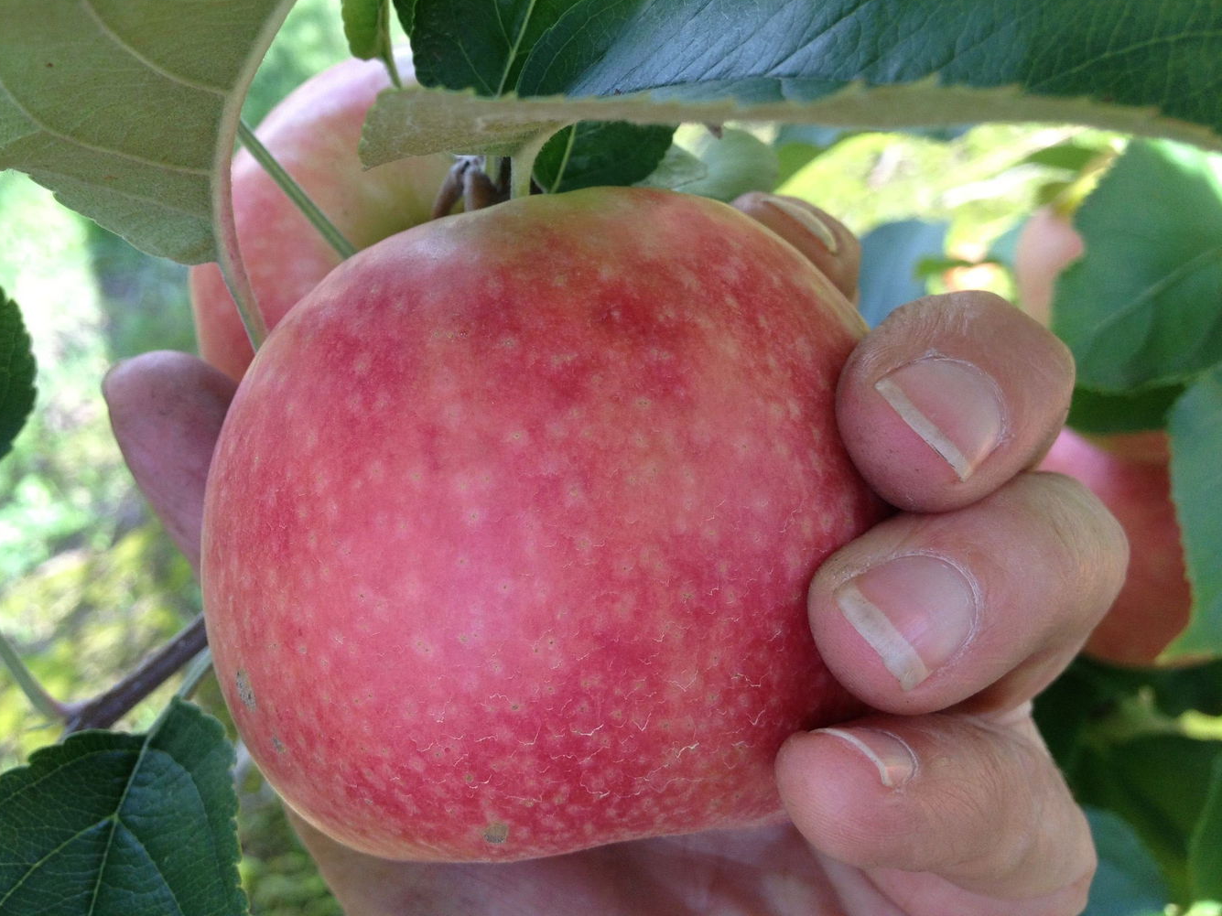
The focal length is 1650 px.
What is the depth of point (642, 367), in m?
0.172
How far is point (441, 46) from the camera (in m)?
0.198
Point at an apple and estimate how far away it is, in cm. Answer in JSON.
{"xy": [535, 528], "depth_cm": 16.6}
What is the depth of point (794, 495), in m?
0.175
